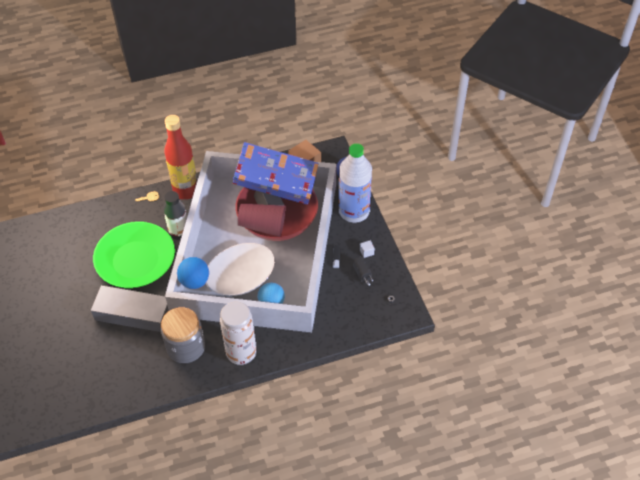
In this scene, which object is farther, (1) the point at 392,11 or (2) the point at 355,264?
(1) the point at 392,11

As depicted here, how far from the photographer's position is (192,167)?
79.77 inches

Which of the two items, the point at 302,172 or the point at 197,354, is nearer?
the point at 197,354

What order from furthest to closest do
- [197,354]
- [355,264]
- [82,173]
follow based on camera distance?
1. [82,173]
2. [355,264]
3. [197,354]

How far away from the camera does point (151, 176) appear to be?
129.30 inches

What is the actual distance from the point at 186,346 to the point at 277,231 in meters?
0.32

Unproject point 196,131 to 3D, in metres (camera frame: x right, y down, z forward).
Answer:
(-0.465, -0.408, 3.415)

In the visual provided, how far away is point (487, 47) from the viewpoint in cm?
300.3

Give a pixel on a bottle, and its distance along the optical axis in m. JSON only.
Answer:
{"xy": [175, 215], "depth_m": 1.951}

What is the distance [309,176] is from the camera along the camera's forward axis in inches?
78.94

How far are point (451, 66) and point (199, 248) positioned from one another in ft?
6.34

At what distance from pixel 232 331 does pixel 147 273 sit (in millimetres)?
330

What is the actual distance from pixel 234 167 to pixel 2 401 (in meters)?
0.71

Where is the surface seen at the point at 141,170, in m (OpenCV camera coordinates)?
(-0.650, -0.253, 3.302)

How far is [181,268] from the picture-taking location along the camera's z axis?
6.057ft

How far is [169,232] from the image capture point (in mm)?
2015

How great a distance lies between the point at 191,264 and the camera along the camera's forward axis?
6.045ft

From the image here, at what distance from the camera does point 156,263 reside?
1.98 meters
